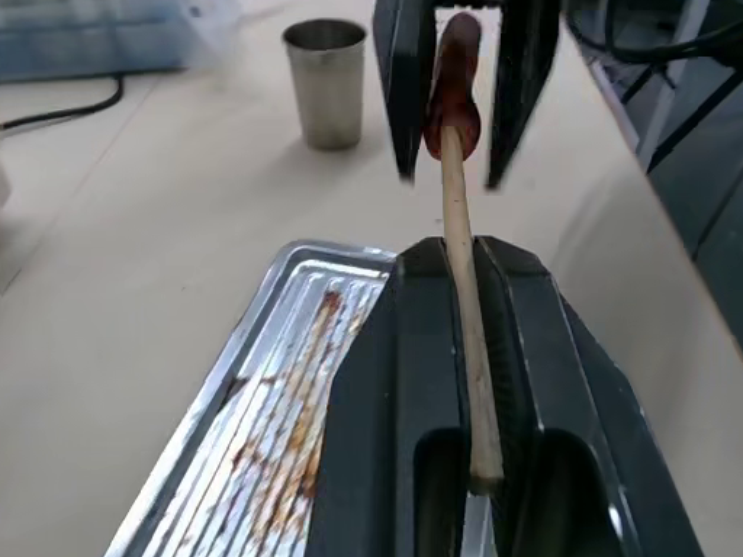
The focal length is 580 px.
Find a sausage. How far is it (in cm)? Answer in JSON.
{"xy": [453, 80], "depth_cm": 14.1}
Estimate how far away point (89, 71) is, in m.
0.528
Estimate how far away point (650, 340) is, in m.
0.301
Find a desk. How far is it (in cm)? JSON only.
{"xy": [129, 219], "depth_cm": 37.7}
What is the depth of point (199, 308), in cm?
31.8
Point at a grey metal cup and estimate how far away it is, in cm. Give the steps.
Pixel: (327, 80)
Edges: (324, 19), (324, 150)
Size in the image = 150 - 19 = 131 px
True size: about 9.8 cm
Distance = focal length * true size / size in the image = 580 * 9.8 / 131 = 43.4 cm
